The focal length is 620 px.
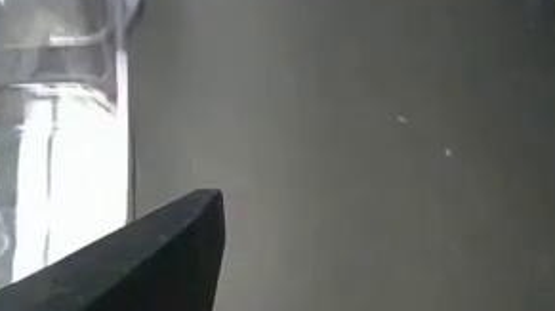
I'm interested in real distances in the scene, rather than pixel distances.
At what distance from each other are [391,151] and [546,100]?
96 mm

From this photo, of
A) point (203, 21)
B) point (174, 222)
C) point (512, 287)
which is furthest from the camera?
point (203, 21)

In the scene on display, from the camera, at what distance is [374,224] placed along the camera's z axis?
0.297m

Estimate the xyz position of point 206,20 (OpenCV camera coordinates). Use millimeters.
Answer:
(-36, -71, 328)

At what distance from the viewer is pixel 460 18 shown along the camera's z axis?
1.110ft

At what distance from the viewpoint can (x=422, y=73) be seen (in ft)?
1.067

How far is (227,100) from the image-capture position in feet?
1.030

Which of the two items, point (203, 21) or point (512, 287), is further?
point (203, 21)

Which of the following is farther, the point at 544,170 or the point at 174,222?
the point at 544,170

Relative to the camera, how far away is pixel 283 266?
0.948ft

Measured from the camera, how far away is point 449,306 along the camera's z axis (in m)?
0.286

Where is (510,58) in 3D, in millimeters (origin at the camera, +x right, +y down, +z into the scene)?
(131, -55, 332)

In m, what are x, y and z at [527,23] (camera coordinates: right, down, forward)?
(0.146, -0.077, 0.340)

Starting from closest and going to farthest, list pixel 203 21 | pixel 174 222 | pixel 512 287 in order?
pixel 174 222 → pixel 512 287 → pixel 203 21

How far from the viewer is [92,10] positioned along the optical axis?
0.927ft

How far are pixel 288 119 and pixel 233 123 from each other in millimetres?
27

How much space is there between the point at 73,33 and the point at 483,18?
0.217m

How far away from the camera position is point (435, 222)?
11.77 inches

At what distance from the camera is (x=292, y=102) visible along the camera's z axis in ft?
1.034

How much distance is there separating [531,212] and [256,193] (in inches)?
5.46

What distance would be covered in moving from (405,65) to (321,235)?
0.103 m

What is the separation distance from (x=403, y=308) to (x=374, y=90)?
4.34 inches
